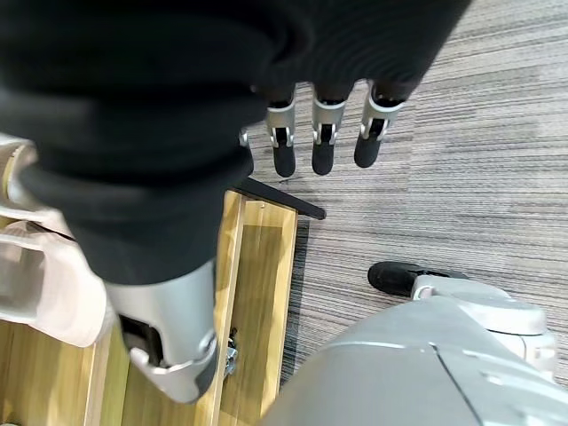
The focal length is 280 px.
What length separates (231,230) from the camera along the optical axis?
417mm

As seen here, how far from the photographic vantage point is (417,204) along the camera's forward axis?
560 millimetres

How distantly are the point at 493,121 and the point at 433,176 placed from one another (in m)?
0.134

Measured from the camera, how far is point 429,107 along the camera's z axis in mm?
568

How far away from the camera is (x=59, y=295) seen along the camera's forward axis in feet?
0.909

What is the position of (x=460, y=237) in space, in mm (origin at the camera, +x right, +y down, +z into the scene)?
(348, 20, 519)

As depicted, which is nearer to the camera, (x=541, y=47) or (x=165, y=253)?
(x=165, y=253)

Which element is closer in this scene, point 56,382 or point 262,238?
point 56,382

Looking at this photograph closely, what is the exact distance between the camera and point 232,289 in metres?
0.419

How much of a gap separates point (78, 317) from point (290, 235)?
396 millimetres

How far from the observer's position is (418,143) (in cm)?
57.1

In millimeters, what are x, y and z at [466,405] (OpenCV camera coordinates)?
(55, 50, 79)

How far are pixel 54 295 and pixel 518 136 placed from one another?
28.50 inches

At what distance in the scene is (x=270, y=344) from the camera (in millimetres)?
572

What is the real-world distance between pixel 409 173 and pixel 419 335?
519mm

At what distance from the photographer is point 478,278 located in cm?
49.7

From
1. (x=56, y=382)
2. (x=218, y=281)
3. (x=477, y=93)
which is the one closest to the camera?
(x=56, y=382)

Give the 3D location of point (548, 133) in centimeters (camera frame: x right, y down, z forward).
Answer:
(47.0, -15.9, 47.2)

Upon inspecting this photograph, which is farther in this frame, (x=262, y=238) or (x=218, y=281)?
(x=262, y=238)

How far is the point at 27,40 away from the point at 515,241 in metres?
0.632

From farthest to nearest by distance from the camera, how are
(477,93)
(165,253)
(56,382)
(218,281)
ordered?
1. (477,93)
2. (218,281)
3. (56,382)
4. (165,253)

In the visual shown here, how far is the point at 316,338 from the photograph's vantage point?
0.632m

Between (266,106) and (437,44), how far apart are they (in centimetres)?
4.0
